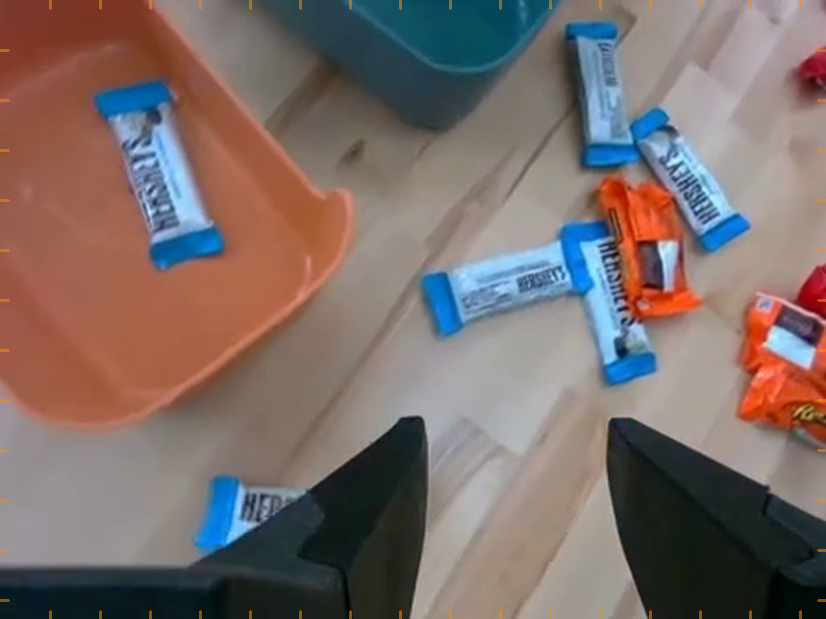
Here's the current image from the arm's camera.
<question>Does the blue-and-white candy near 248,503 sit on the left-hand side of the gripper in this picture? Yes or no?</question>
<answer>yes</answer>
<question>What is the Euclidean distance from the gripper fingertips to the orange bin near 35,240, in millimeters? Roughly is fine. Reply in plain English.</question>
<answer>From the end effector fingertips to the orange bin near 35,240 it is 288 mm.</answer>
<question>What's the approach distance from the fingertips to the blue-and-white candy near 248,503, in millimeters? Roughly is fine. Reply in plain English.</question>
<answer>The remaining forward travel before the fingers are even with the blue-and-white candy near 248,503 is 141 mm.</answer>
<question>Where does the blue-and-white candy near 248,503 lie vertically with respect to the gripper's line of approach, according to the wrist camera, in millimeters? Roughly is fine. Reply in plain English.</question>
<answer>From the hand camera's perspective, the blue-and-white candy near 248,503 is offset from the gripper centerline by 114 mm down.</answer>
